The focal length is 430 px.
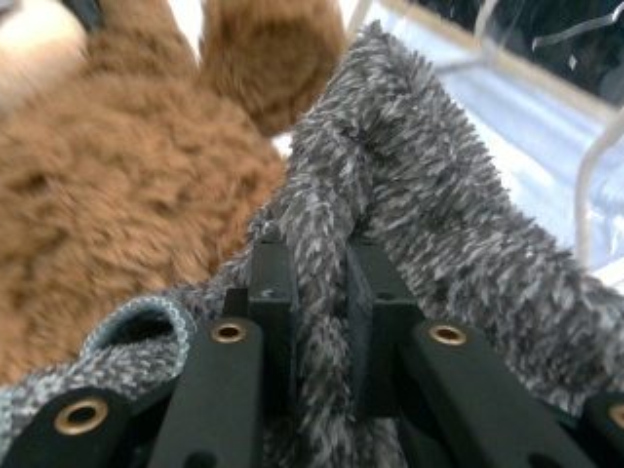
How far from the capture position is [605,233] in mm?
287

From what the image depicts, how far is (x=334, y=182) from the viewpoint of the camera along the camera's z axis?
9.8 centimetres

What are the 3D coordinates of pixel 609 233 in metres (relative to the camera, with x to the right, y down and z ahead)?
(0.187, -0.001, 0.287)

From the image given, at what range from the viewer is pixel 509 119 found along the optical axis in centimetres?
37.8

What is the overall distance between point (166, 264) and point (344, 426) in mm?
69

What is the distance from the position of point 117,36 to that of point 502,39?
36.4 centimetres

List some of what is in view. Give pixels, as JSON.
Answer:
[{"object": "fuzzy grey garment", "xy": [431, 242]}]

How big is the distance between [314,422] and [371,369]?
0.01 meters

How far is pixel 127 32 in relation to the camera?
0.20 meters

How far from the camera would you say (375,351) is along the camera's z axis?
76mm

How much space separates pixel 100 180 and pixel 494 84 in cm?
40.2

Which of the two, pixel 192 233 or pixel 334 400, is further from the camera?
pixel 192 233

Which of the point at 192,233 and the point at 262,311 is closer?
the point at 262,311

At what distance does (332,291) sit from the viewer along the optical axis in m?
0.09

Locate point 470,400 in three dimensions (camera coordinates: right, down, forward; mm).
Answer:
(20, 22, 57)

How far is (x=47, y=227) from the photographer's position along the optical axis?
11.6 cm

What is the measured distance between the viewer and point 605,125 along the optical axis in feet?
1.27

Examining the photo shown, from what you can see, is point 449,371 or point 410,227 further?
point 410,227
